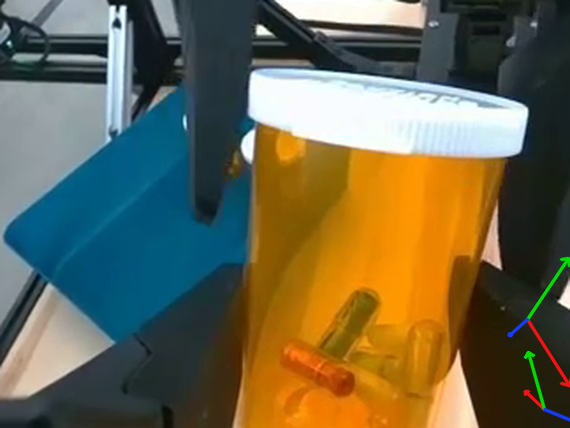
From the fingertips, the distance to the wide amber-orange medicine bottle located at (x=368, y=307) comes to 2.2 centimeters.
